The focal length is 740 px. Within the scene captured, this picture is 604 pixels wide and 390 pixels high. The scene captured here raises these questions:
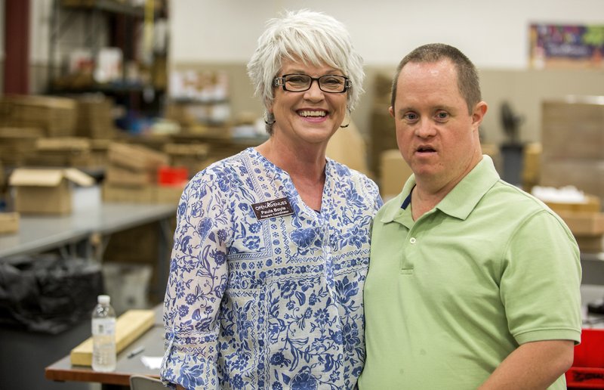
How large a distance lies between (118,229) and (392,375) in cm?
341

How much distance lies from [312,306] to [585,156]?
11.3 ft

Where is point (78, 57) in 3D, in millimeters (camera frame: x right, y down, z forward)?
(-3126, -1930, 10383)

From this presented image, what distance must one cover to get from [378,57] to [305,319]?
8895 mm

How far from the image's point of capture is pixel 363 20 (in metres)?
10.2

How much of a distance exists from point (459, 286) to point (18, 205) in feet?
13.2

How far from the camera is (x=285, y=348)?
1.63 m

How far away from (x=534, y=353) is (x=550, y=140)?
3.48 meters

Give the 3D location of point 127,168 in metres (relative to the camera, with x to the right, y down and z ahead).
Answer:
(-1.37, -0.21, 5.82)

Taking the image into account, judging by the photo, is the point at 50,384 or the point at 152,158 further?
the point at 152,158

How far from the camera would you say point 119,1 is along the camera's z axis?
1089 cm

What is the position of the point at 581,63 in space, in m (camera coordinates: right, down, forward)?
(3.92, -1.84, 10.39)

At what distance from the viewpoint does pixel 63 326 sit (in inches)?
118

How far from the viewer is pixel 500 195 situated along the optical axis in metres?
1.49

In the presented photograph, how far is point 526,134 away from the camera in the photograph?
10109 millimetres

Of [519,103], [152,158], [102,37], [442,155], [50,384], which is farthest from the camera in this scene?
[102,37]

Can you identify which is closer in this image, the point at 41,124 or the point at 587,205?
the point at 587,205

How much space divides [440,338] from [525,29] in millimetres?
9294

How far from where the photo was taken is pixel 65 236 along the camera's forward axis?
4.05m

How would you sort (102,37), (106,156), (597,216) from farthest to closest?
(102,37), (106,156), (597,216)

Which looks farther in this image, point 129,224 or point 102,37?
point 102,37

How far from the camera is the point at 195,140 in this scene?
7.78 metres

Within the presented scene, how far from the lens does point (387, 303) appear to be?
5.20 feet
